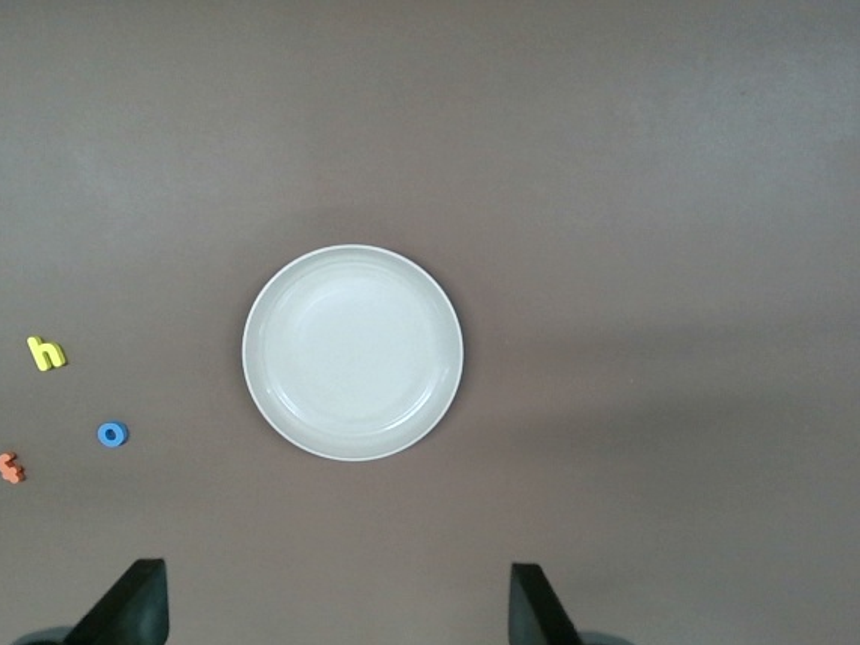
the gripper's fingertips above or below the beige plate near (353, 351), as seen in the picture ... below
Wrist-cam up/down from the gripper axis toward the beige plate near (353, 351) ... up
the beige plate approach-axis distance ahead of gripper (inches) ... 15.1
